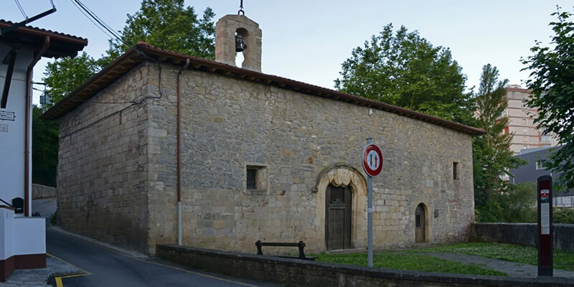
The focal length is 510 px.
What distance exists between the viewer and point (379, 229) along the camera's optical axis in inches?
760

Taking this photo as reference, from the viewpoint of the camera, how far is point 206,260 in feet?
34.5

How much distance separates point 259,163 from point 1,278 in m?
8.53

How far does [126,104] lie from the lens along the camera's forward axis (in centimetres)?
1435

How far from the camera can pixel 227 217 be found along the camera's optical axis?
14352 millimetres

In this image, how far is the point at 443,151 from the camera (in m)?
23.2

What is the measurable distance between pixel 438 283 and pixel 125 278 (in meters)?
5.79

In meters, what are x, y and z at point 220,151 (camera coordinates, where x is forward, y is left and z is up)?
(14.48, 1.90, -0.24)

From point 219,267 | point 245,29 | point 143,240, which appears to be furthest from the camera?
point 245,29

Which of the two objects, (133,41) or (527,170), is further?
(527,170)

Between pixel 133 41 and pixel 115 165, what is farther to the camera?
pixel 133 41

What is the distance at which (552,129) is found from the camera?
1152 cm

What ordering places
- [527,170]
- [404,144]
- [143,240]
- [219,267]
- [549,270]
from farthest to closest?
1. [527,170]
2. [404,144]
3. [143,240]
4. [219,267]
5. [549,270]

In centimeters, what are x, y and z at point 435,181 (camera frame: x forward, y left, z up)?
(2255, -659, -171)

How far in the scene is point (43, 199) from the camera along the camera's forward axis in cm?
3288

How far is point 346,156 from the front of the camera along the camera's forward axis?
59.9 ft

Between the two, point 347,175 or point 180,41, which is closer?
point 347,175

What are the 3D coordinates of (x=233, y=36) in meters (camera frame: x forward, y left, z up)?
(16.55, 1.74, 3.50)

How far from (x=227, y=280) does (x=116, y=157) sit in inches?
275

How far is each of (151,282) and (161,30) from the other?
74.9 ft

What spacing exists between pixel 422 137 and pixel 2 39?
16.7 meters

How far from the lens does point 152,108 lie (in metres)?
13.2

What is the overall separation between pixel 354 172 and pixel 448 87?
1795 cm
